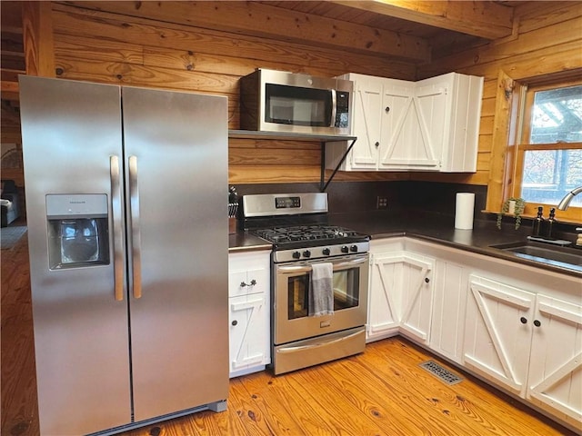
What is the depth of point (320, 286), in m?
2.471
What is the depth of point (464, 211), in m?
2.945
